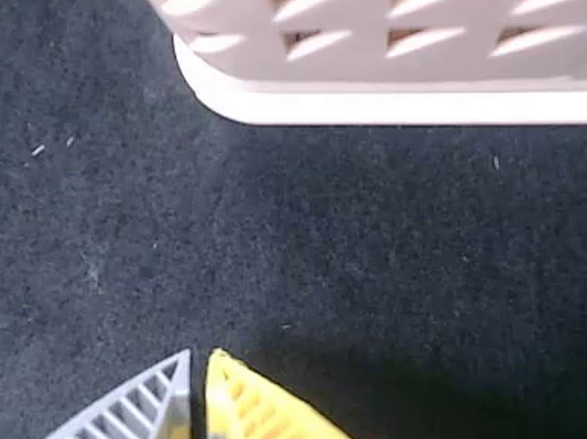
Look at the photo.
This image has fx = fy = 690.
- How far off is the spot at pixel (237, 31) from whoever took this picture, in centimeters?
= 10.4
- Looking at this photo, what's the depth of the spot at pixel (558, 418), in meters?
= 0.128
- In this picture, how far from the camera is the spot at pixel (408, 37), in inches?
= 4.2
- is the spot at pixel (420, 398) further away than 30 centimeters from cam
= nope
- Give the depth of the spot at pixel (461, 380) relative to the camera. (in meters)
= 0.130
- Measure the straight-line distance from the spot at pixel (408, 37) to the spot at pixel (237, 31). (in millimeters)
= 26
